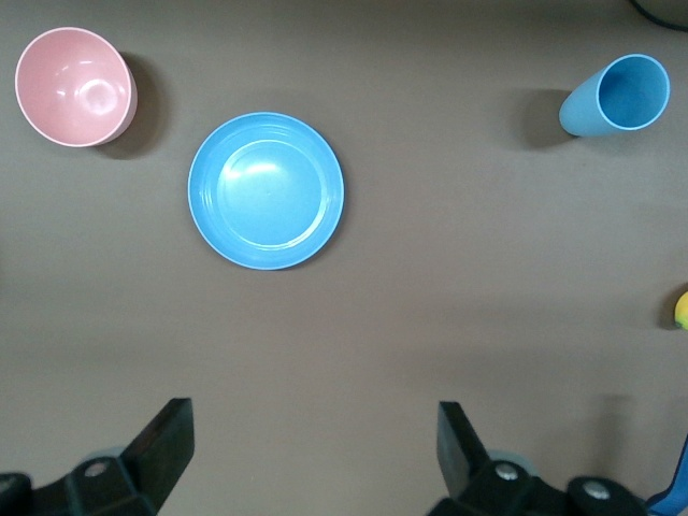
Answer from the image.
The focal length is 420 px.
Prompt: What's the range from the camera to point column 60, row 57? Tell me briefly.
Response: I'd estimate 50.0cm.

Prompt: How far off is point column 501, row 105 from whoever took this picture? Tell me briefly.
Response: 53.9cm from the camera.

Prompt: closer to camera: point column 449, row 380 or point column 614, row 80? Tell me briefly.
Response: Point column 614, row 80 is nearer.

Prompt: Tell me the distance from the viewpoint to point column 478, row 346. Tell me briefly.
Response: Looks like 57.5cm.

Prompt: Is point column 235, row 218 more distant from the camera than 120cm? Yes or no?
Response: no

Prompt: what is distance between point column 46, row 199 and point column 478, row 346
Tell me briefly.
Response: Around 62.0cm, point to point.

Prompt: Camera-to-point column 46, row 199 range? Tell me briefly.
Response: It's about 55.4cm away.

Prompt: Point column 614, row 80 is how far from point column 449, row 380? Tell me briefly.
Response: Looks like 42.8cm.

